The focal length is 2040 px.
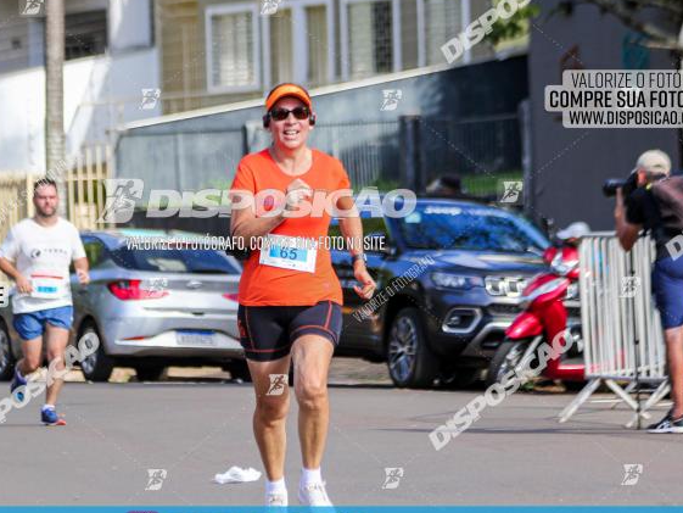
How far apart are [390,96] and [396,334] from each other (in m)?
13.9

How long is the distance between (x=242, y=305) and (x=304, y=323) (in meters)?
0.30

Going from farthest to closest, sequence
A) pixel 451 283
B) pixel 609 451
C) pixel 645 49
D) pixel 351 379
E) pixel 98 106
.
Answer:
pixel 98 106
pixel 645 49
pixel 351 379
pixel 451 283
pixel 609 451

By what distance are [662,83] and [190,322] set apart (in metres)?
6.92

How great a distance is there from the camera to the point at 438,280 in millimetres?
17999

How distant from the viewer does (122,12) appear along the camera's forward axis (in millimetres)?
38935

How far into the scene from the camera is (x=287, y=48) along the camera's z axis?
37559 millimetres

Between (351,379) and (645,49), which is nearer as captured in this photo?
(351,379)

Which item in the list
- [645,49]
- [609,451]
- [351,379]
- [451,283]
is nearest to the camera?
[609,451]

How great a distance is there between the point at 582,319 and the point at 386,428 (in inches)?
60.9

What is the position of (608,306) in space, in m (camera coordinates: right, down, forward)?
(1.83, 0.34, 14.13)

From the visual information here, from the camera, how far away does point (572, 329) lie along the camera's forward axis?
664 inches

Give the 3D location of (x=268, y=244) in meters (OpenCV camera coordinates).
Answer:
(-0.31, -0.05, 8.68)

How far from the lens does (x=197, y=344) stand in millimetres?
20260

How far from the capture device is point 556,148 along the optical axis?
30.3m

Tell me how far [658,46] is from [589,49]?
4454 mm

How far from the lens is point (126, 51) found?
3858 cm

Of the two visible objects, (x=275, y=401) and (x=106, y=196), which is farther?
(x=106, y=196)

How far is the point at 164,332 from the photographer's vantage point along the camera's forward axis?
20.2 m

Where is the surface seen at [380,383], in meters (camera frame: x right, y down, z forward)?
(0.39, 1.27, 20.55)

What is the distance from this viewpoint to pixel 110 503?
9987 millimetres

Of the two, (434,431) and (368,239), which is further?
(368,239)

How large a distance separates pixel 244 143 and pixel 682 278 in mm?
20246
